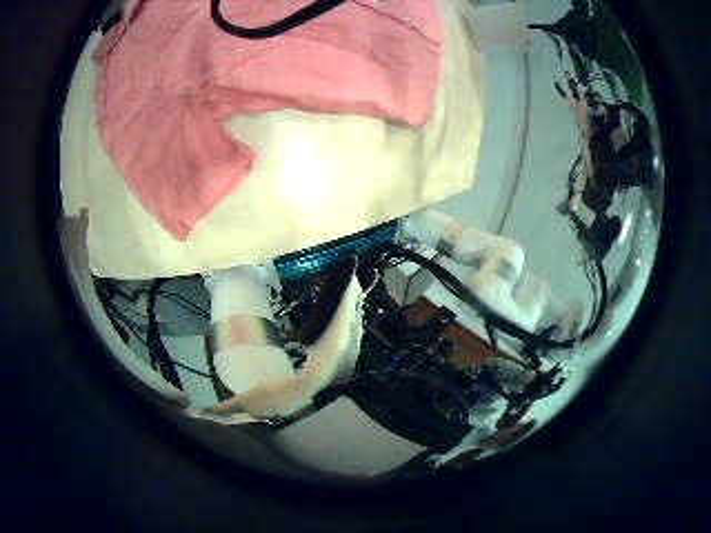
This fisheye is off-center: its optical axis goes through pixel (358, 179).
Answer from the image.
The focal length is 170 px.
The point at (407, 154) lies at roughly 33.1 cm from the camera.
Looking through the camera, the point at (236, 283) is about 18.0 cm away.
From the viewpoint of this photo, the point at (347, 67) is 20.0 cm away.
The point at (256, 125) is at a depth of 17.0 cm.
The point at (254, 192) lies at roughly 18.9 cm from the camera.
